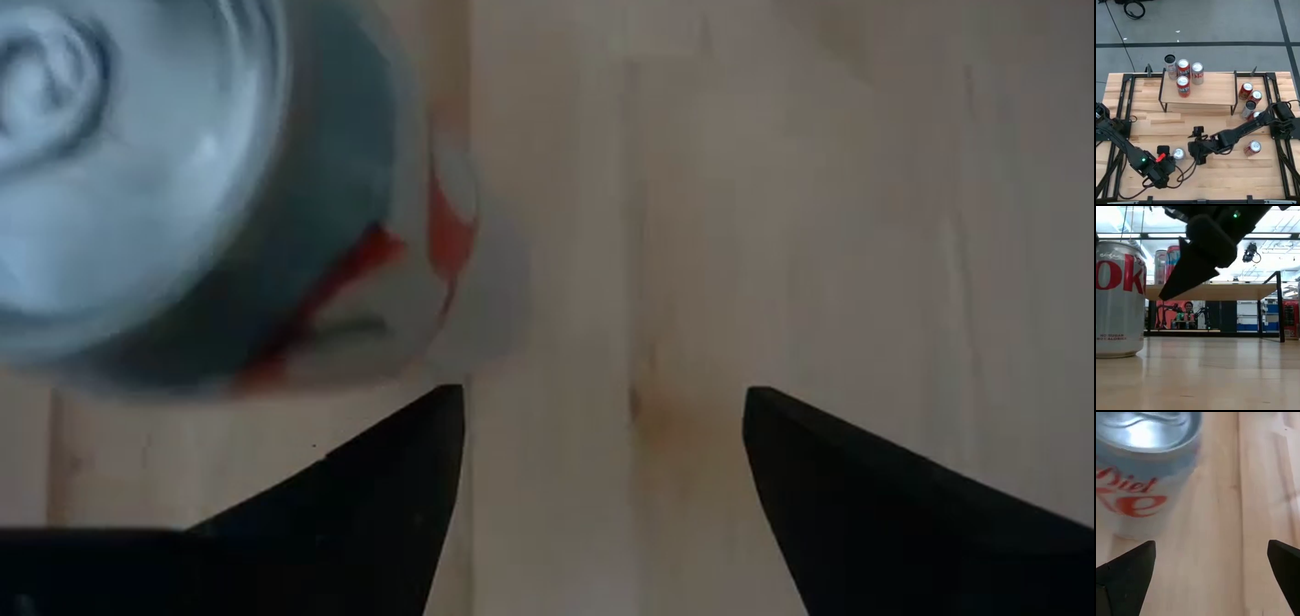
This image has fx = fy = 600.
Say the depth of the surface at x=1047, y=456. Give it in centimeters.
about 15.4 cm
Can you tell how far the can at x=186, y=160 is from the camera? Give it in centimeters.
about 6.1 cm
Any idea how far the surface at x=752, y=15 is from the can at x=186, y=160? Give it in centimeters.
about 16.8 cm
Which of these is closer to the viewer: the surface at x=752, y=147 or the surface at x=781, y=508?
the surface at x=781, y=508
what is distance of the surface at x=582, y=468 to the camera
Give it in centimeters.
about 16.8 cm
